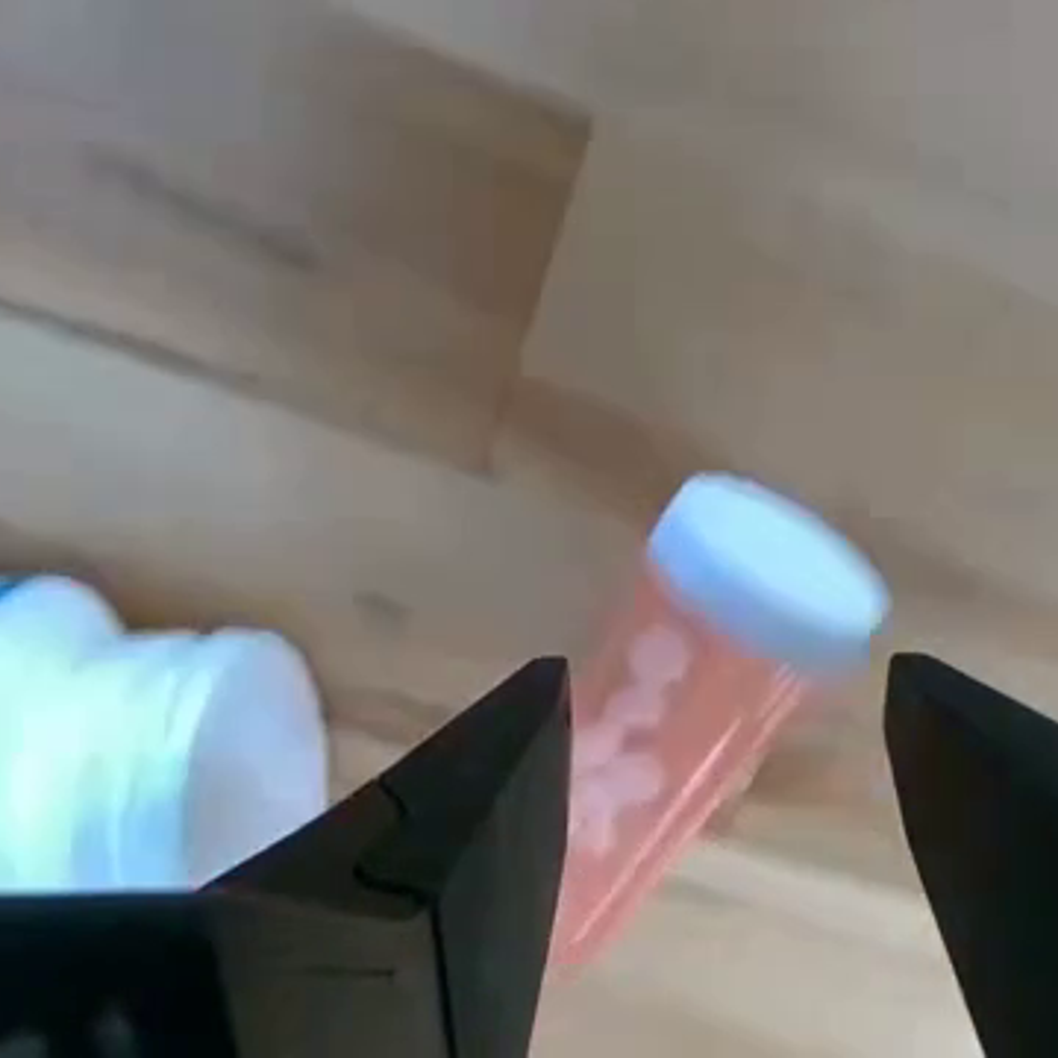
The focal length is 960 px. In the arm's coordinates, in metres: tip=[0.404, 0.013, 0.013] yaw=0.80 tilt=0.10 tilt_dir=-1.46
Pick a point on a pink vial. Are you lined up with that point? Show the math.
Pink vial: at (680, 733)
Spot straight below the gripper: (743, 624)
Offset right in the image ≈ -0.007 m
Offset up in the image ≈ -0.017 m
Image right, in the arm's axes = (cos(yaw), sin(yaw)) = (cos(0.80), sin(0.80)) = (0.697, 0.717)
Image up, in the arm's axes = (-sin(yaw), cos(yaw)) = (-0.717, 0.697)
Move = offset right × image right + offset up × image up = -0.007 × (0.697, 0.717) + (-0.017) × (-0.717, 0.697) = (0.007, -0.017) m
New position = tip + move = (0.404, 0.013) + (0.007, -0.017) = (0.411, -0.004) m
Distance to move = √(0.007² + (-0.017)²) = 0.018 m
Lined up (within 0.02 m)? 0.018 < 0.02, so yes
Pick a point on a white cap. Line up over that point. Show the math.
White cap: at (768, 565)
Spot straight below the gripper: (743, 624)
Offset right in the image ≈ 0.003 m
Offset up in the image ≈ 0.008 m
Image right, in the arm's axes = (cos(yaw), sin(yaw)) = (cos(0.80), sin(0.80)) = (0.697, 0.717)
Image up, in the arm's axes = (-sin(yaw), cos(yaw)) = (-0.717, 0.697)
Move = offset right × image right + offset up × image up = 0.003 × (0.697, 0.717) + 0.008 × (-0.717, 0.697) = (-0.004, 0.008) m
New position = tip + move = (0.404, 0.013) + (-0.004, 0.008) = (0.400, 0.021) m
Distance to move = √((-0.004)² + 0.008²) = 0.009 m
Lined up before the move (within 0.02 m)? 0.009 < 0.02, so yes
